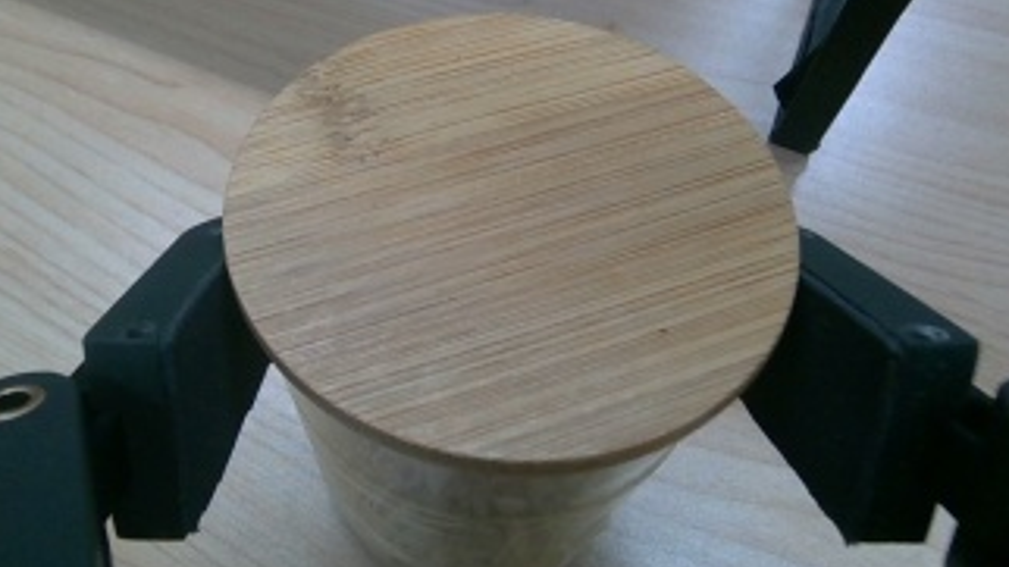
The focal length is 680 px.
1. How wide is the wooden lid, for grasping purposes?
6.2 cm
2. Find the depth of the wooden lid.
7.5 cm
